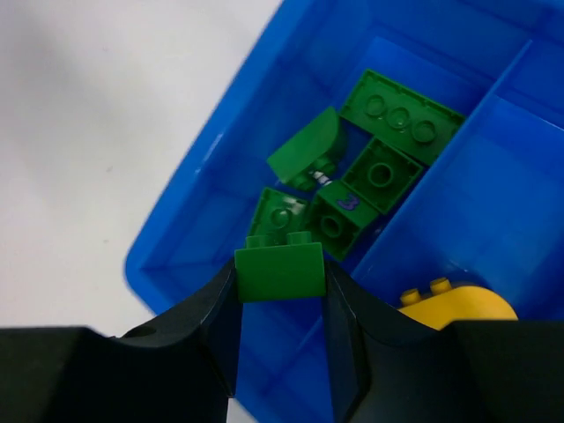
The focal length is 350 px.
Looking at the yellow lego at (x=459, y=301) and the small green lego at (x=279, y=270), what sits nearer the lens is the small green lego.
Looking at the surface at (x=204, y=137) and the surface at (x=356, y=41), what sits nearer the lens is the surface at (x=204, y=137).
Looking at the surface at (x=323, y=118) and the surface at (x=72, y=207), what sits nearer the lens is the surface at (x=323, y=118).
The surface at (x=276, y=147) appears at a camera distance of 205 millimetres.
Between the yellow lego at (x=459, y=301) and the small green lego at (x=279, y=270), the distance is 95 millimetres.
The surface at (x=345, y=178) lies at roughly 194 millimetres from the camera.
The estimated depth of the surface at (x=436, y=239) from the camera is 198 millimetres.
